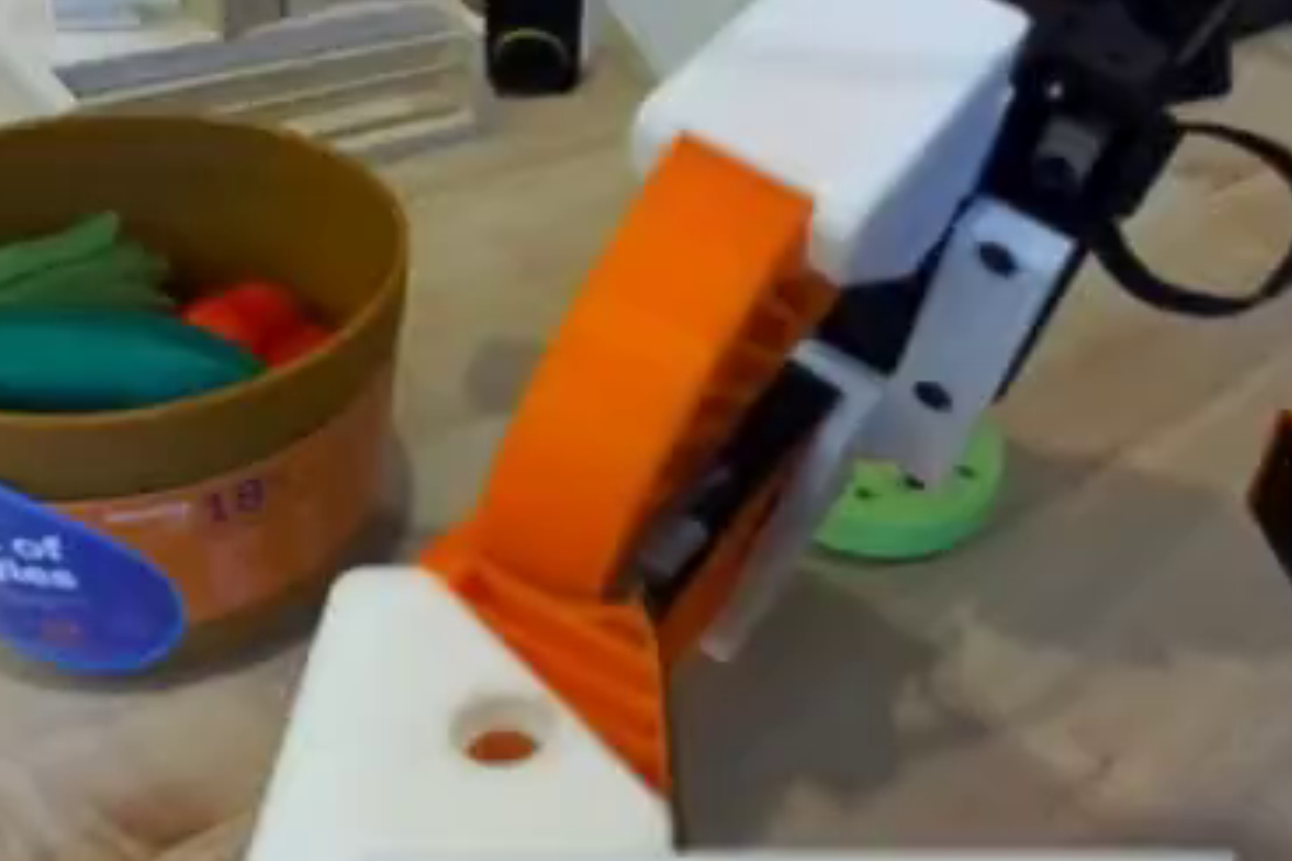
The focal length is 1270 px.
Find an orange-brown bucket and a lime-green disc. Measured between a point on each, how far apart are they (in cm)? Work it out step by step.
Orange-brown bucket: at (131, 533), depth ≈ 28.7 cm
Lime-green disc: at (901, 519), depth ≈ 38.8 cm
Offset in the image plane ≈ 19.2 cm
Depth offset = 38.8 − 28.7 = 10.1 cm
Distance = √(offset in the image plane² + depth offset²) = √(19.2² + 10.1²) = 21.7 cm
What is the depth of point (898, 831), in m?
0.326
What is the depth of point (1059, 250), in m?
0.209
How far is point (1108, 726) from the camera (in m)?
0.360
